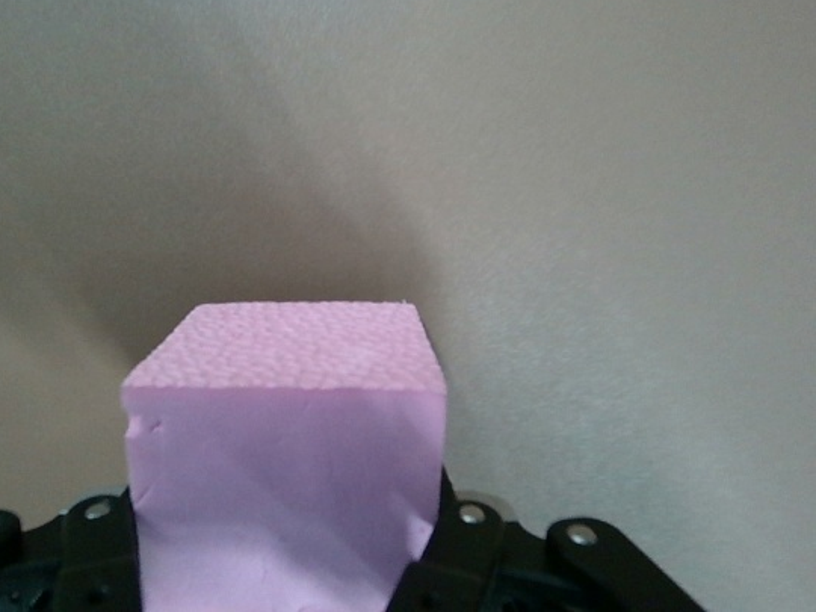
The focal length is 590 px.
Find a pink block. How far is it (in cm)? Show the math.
Location: (290, 419)
Endpoints: (127, 457), (442, 457)
Size in pixels = 442 - 127 = 315 px
True size ~ 6.0 cm
Depth = focal length * true size / size in pixels = 590 * 6.0 / 315 = 11.2 cm
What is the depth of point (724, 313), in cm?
17.5
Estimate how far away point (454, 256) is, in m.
0.176
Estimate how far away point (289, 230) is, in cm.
17.7
